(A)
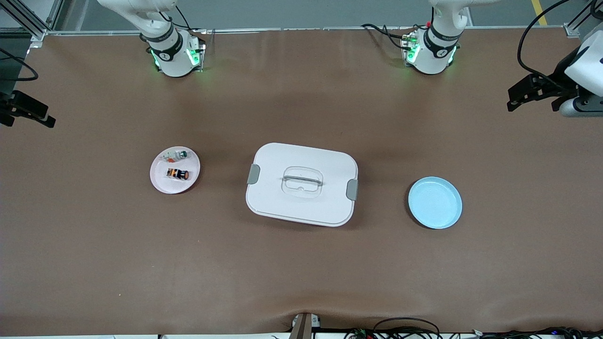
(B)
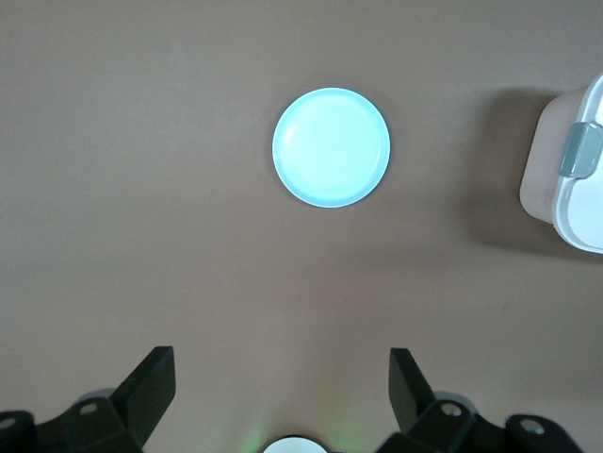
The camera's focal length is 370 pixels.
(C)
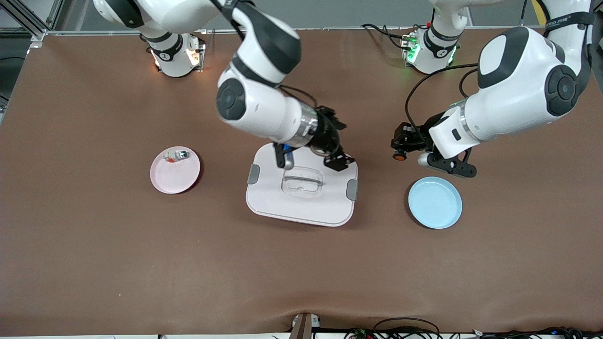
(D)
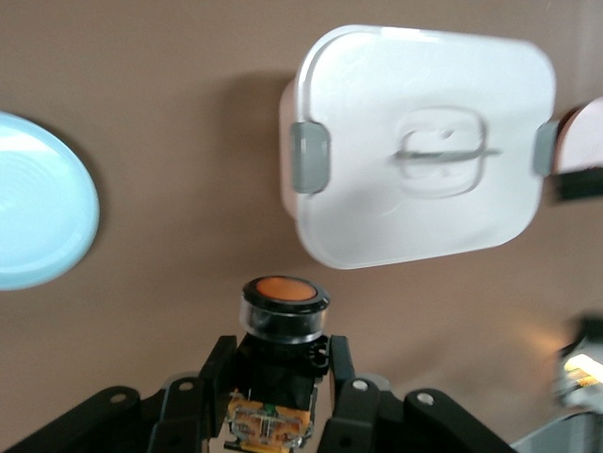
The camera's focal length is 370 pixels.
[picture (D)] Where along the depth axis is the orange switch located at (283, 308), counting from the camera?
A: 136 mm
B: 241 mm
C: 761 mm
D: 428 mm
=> A
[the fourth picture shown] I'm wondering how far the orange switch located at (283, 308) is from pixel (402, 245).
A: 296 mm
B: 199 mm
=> A
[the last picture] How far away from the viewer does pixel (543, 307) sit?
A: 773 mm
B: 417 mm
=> A
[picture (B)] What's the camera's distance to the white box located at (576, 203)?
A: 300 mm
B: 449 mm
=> B
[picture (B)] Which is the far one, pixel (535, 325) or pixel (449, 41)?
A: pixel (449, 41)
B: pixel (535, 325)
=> B
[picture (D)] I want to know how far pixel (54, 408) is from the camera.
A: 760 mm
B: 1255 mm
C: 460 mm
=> C
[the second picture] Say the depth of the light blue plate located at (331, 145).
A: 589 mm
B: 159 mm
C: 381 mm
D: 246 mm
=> A
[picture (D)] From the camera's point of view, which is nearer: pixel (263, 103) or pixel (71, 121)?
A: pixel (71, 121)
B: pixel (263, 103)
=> A
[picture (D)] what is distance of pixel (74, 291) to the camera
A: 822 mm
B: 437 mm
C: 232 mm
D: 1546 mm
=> B
